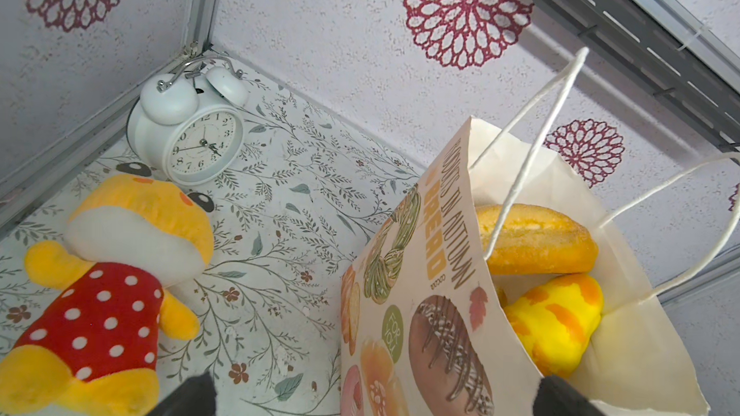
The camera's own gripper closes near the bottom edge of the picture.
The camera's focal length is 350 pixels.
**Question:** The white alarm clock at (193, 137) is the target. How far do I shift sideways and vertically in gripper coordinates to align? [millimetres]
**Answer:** Left 192 millimetres; down 28 millimetres

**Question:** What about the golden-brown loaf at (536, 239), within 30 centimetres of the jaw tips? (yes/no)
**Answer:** Yes

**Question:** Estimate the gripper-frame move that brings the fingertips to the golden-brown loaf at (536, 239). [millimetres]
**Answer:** Right 131 millimetres; down 65 millimetres; forward 170 millimetres

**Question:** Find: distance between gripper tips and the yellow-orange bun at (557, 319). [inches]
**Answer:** 8.1 inches

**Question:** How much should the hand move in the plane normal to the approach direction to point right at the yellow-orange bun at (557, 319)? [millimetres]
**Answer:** Right 134 millimetres; down 98 millimetres

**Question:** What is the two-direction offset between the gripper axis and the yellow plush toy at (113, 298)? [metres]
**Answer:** Left 0.195 metres; down 0.095 metres

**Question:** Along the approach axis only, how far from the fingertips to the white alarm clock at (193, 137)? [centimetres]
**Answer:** 30.7 centimetres

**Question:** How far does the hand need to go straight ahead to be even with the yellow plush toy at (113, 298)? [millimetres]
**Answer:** 144 millimetres

